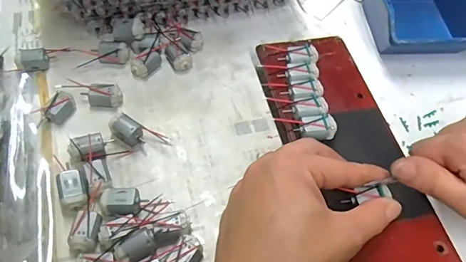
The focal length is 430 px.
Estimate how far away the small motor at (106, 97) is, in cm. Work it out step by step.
Edge pixels: (80, 93), (123, 95)
Physical size ≈ 3.8 cm
Size in pixels = √((123 − 80)² + (95 − 93)²) = 43 px
Distance from the camera = focal length × physical size / size in pixels = 430 × 3.8 / 43 = 38.0 cm
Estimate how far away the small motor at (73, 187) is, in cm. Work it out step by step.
Edge pixels: (66, 170), (76, 209)
Physical size ≈ 3.1 cm
Size in pixels = √((76 − 66)² + (209 − 170)²) = 40 px
Distance from the camera = focal length × physical size / size in pixels = 430 × 3.1 / 40 = 33.3 cm
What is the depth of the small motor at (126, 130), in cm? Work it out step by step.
Edge pixels: (110, 120), (142, 141)
Physical size ≈ 3.2 cm
Size in pixels = √((142 − 110)² + (141 − 120)²) = 38 px
Distance from the camera = focal length × physical size / size in pixels = 430 × 3.2 / 38 = 36.2 cm
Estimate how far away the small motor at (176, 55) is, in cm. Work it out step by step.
Edge pixels: (170, 42), (187, 70)
Physical size ≈ 3.2 cm
Size in pixels = √((187 − 170)² + (70 − 42)²) = 33 px
Distance from the camera = focal length × physical size / size in pixels = 430 × 3.2 / 33 = 41.7 cm
